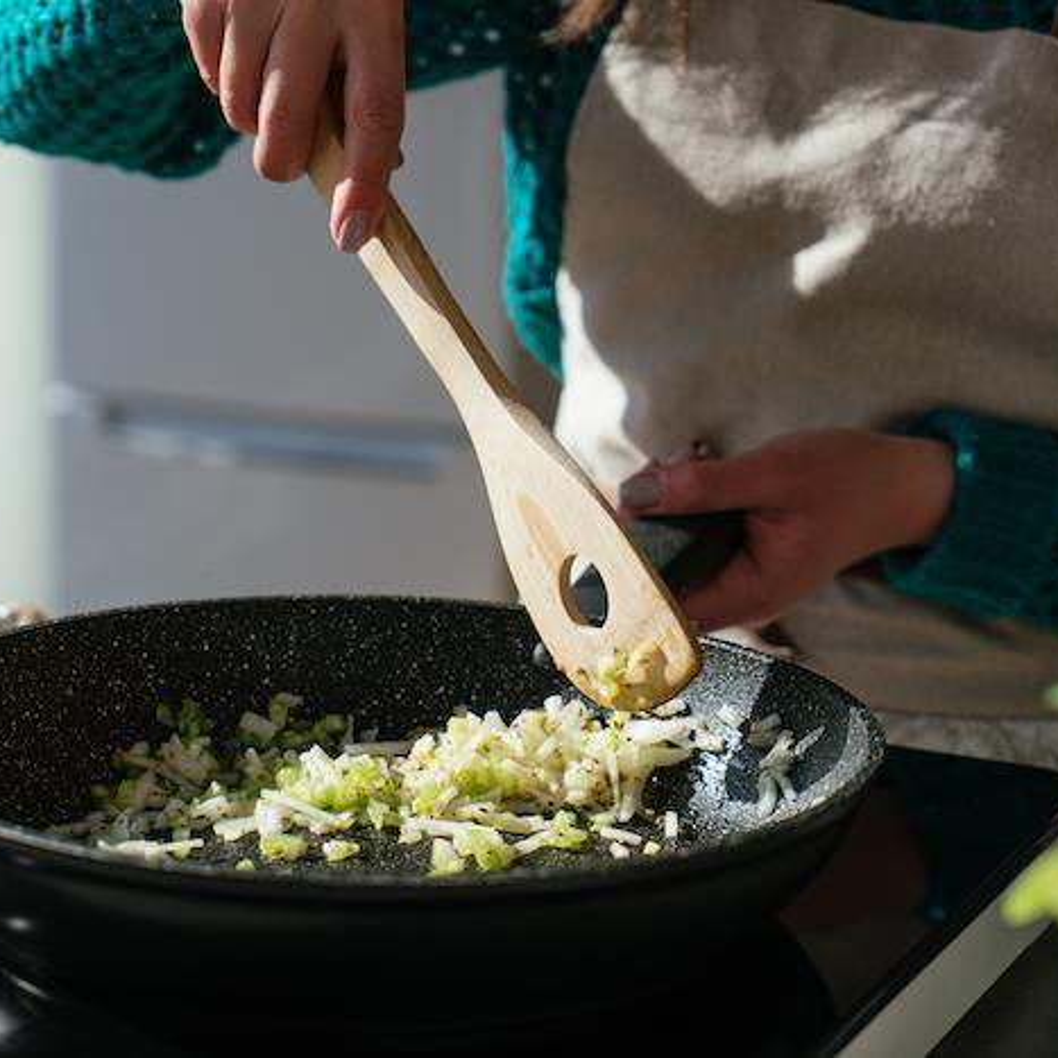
Work out how far the wooden spatula seen at (x=531, y=483) is from the camera's viewpoint. Its depth is about 89.4 cm.
Which lies at the greater depth: the point at (x=635, y=896) or the point at (x=239, y=60)? The point at (x=239, y=60) is further.
Depth reading at the point at (x=257, y=617)? 95.8 cm or so.
Distance of the point at (x=406, y=669) from the lens? Somewhere near 96.3 cm.
How long would a straight line from the wooden spatula seen at (x=531, y=483) to the point at (x=635, y=896) be? ~20.1 cm
